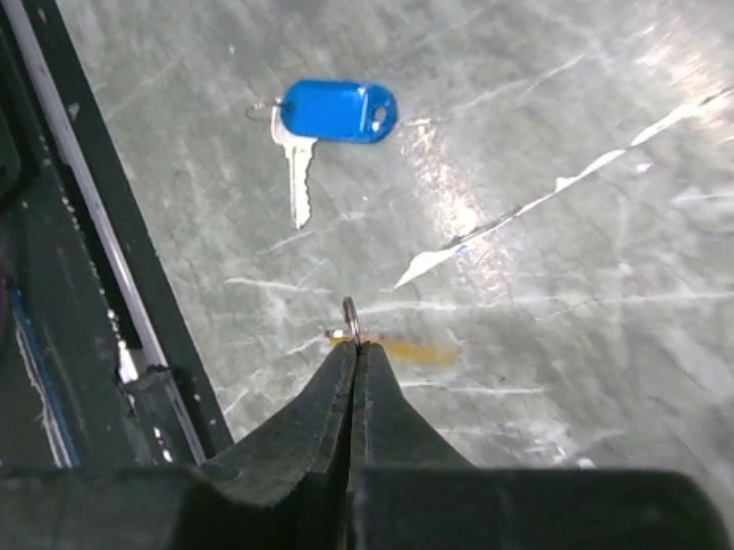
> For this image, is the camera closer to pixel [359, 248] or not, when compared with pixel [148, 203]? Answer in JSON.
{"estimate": true}
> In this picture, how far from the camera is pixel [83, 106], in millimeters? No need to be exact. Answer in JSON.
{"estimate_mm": 316}
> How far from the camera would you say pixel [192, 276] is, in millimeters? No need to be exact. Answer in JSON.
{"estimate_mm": 278}
